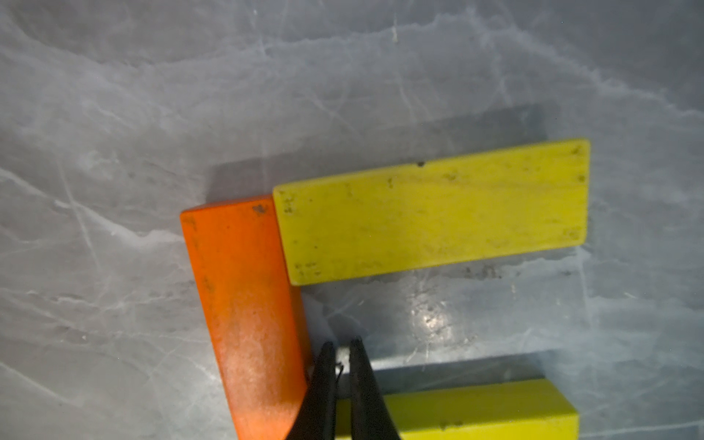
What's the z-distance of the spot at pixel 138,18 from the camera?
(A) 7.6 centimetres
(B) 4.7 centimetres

A

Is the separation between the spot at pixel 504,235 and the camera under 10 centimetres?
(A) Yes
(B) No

A

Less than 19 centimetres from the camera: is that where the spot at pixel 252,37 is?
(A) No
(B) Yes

B

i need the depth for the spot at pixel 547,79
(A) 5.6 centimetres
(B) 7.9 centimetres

B

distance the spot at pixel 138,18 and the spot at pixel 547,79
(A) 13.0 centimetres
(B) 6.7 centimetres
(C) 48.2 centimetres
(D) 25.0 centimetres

A

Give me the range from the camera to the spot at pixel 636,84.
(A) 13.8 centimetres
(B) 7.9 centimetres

B

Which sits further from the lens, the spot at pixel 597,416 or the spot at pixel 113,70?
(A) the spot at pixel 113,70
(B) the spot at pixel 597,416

B

